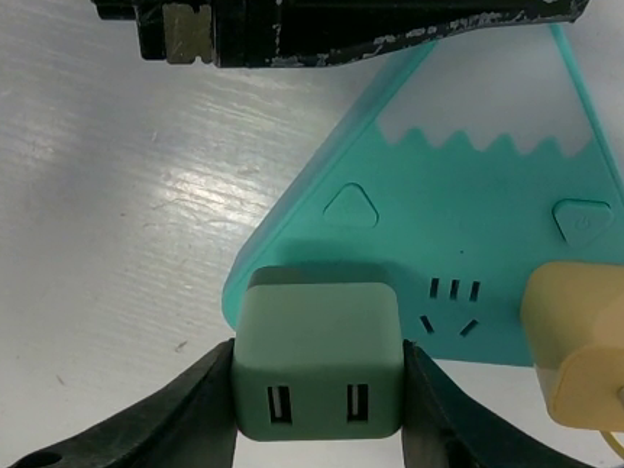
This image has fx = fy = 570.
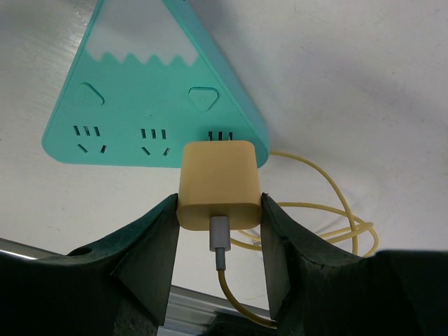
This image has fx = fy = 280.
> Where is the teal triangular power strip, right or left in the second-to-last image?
Right.
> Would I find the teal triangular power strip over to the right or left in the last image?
Left.
